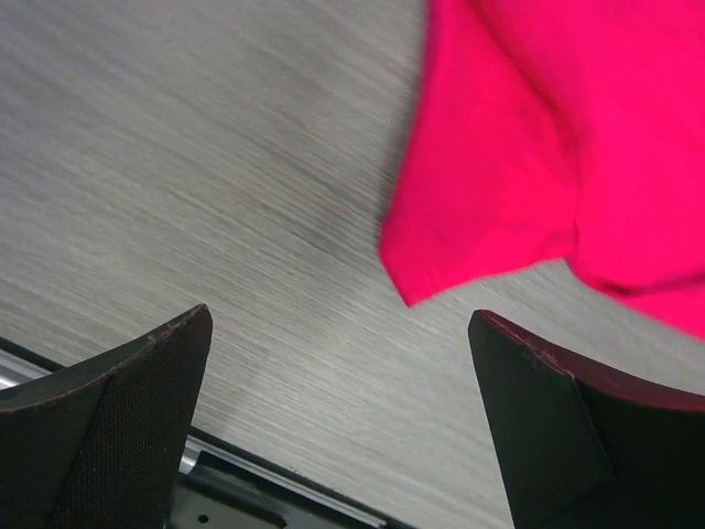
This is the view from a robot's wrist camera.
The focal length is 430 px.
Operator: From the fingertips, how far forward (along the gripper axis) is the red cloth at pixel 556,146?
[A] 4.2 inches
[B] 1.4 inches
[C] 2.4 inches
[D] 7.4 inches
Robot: [A] 4.2 inches
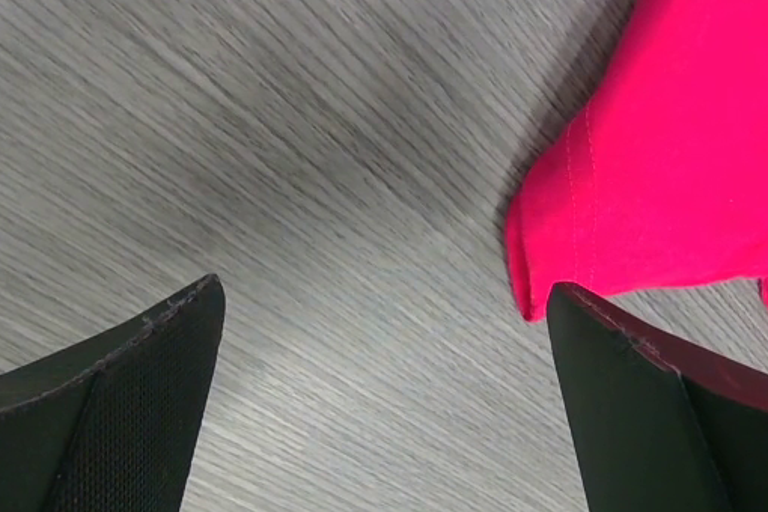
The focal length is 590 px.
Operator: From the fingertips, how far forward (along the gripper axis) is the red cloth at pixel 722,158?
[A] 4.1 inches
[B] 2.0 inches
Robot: [B] 2.0 inches
